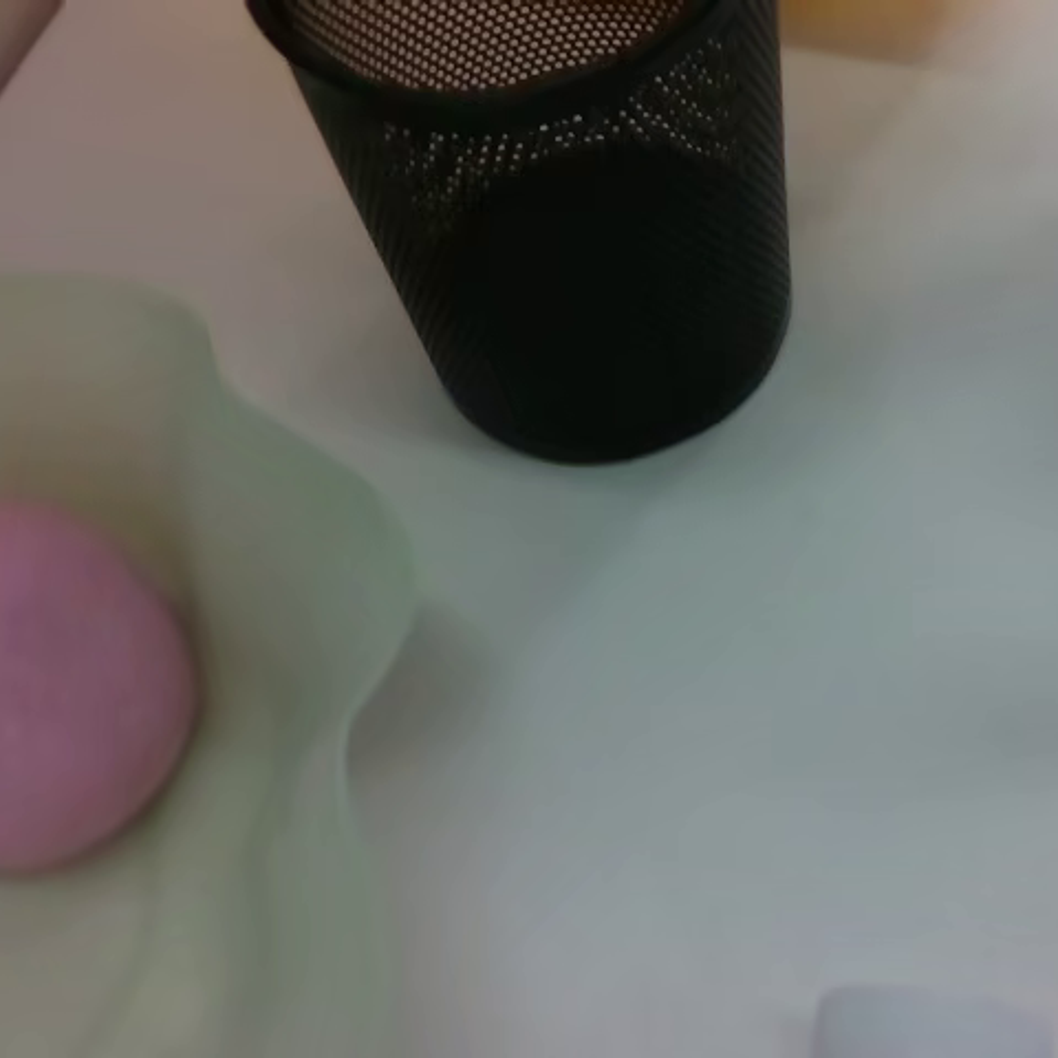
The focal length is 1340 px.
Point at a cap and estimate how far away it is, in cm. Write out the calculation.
Pixel: (929, 1028)
Edge pixels: (814, 1021), (1043, 1021)
Size in the image = 1043 - 814 = 229 px
True size ≈ 3.6 cm
Distance from the camera = focal length * true size / size in the image = 1340 * 3.6 / 229 = 21.1 cm
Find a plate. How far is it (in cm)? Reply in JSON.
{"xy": [256, 660], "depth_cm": 24.6}
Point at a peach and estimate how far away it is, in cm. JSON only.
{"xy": [36, 684], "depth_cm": 22.0}
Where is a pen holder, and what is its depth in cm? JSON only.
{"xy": [552, 223], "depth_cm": 20.7}
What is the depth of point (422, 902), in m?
0.237
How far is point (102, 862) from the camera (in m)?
0.248
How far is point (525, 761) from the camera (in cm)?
24.6
